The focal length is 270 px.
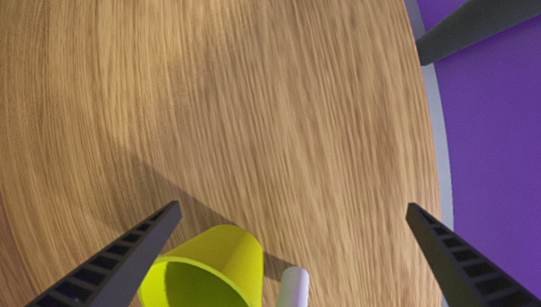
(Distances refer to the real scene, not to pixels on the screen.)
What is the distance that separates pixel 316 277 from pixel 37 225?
371 millimetres

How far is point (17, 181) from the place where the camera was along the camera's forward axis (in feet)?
0.894

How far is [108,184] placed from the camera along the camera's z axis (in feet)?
0.765

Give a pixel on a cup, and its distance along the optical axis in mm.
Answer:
[205, 296], 195 mm

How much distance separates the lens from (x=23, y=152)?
26.1cm

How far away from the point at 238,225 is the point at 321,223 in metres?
0.066

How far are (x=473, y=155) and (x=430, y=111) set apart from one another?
0.222 metres

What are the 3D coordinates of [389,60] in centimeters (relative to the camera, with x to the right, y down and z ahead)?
(8.6, -6.9, 17.6)

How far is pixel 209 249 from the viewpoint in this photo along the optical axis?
15.4 centimetres

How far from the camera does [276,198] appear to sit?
20.4 cm

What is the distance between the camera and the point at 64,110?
0.772ft

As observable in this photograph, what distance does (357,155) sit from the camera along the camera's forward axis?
19.0 centimetres

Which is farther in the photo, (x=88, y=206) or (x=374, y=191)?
(x=88, y=206)

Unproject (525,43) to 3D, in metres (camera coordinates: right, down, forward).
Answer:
(0.455, -0.202, 0.300)

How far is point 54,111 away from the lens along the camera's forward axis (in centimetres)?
23.9

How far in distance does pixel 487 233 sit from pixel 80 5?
0.959m

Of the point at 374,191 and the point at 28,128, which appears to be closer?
the point at 374,191
